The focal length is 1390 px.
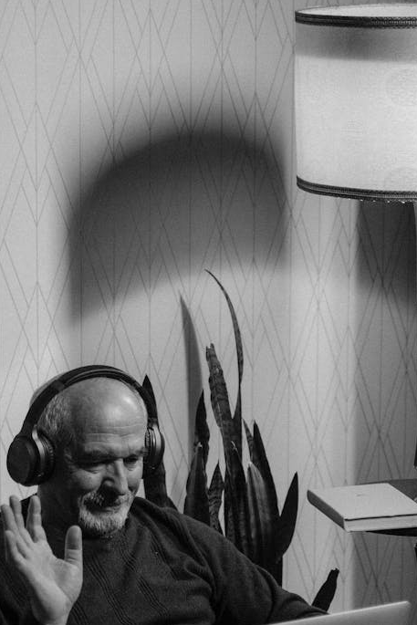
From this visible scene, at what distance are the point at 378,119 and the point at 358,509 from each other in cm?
78

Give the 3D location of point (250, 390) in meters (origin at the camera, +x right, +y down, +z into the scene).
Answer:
(0.10, 0.18, 3.24)

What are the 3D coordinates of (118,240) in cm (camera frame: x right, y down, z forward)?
(-19, -15, 296)

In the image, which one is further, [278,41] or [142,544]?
[278,41]

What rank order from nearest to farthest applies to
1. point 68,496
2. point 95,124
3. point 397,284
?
1. point 68,496
2. point 95,124
3. point 397,284

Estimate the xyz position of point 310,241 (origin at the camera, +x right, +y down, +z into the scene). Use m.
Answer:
(0.24, -0.17, 3.33)

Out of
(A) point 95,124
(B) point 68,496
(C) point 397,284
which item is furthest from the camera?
(C) point 397,284

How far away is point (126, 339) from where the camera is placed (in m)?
3.00

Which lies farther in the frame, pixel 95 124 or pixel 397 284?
pixel 397 284

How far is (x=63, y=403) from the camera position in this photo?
2.31 metres

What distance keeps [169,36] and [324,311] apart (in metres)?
0.79

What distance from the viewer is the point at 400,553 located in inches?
143

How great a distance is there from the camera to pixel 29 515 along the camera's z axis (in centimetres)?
209

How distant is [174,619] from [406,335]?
142 cm

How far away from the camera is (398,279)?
3.52 m

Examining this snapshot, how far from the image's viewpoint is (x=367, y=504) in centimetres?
281

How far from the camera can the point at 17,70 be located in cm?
275

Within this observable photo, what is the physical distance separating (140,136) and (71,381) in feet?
2.69

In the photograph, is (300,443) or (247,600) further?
(300,443)

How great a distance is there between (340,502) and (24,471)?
0.83 m

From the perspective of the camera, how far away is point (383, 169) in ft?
8.31

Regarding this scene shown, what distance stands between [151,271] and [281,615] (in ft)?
2.89

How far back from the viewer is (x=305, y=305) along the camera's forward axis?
3.33 metres
